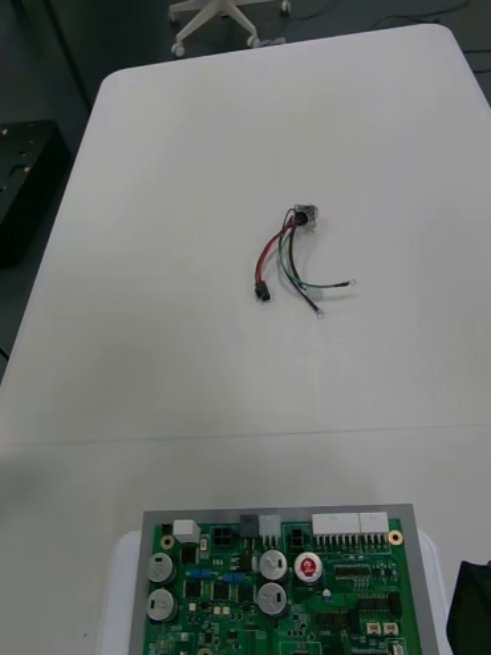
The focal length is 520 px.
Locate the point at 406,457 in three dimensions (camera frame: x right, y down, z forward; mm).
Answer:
(162, 131, 531)

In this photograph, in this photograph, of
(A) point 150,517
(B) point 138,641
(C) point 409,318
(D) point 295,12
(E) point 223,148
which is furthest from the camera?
(D) point 295,12

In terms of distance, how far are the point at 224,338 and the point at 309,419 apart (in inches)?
6.02

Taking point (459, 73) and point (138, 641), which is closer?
point (138, 641)

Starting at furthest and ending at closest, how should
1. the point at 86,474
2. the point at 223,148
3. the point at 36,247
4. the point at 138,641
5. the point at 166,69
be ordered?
the point at 36,247 > the point at 166,69 > the point at 223,148 > the point at 86,474 > the point at 138,641

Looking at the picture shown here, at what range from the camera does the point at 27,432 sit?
61.0 cm

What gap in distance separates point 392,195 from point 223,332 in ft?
1.08

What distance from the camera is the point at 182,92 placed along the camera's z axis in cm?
102.7

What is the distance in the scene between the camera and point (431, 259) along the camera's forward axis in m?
0.68

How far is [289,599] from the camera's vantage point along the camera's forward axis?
337mm

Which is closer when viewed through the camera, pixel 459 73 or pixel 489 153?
pixel 489 153

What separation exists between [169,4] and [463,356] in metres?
3.22

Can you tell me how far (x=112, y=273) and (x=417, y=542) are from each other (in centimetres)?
55.3

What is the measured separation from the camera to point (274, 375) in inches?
24.09

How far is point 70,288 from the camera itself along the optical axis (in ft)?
2.44

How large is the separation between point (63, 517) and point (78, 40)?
312.0 centimetres

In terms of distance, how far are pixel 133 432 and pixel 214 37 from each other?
2.75 metres

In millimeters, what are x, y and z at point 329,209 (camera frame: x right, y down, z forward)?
(123, -173, 765)

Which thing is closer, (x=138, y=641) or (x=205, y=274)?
(x=138, y=641)

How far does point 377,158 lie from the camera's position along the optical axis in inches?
32.17

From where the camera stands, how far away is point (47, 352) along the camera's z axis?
0.68 meters

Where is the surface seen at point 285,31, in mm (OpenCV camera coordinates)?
(213, -1561, 2726)

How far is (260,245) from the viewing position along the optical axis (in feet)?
2.43
